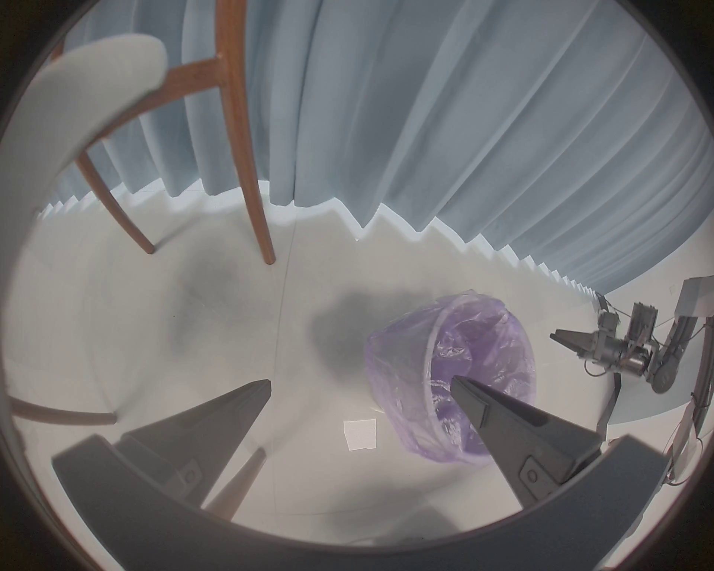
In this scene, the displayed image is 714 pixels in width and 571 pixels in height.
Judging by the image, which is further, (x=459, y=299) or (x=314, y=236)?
(x=314, y=236)

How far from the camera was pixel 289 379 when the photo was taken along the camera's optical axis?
356 mm

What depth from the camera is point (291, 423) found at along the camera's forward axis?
319mm

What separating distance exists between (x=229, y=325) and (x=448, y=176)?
622 mm

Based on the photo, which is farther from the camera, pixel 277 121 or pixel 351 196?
pixel 351 196

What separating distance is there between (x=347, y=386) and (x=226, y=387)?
0.817 ft

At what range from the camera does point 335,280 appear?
18.74 inches

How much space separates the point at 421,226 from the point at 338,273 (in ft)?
1.009

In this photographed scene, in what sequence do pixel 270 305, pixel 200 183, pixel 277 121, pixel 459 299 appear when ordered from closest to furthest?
pixel 459 299
pixel 277 121
pixel 270 305
pixel 200 183

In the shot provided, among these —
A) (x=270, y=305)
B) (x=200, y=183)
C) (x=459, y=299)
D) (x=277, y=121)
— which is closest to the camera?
(x=459, y=299)

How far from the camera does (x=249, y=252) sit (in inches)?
17.35

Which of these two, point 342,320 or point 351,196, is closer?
point 342,320

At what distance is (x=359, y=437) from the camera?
1.115 feet

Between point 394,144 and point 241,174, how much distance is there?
0.280 m

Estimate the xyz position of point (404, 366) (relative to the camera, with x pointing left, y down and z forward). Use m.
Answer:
(-0.056, 0.094, 0.212)

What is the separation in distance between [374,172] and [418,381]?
41.8 centimetres

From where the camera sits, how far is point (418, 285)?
0.542m

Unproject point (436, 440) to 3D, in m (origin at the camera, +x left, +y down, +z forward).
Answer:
(-0.086, 0.167, 0.164)

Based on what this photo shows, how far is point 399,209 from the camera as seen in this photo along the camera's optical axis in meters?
0.587

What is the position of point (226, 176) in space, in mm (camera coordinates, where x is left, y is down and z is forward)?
(343, -290, 407)

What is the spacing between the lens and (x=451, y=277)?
593mm

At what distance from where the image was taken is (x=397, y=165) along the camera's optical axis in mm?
368

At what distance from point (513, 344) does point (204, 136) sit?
2.419 ft
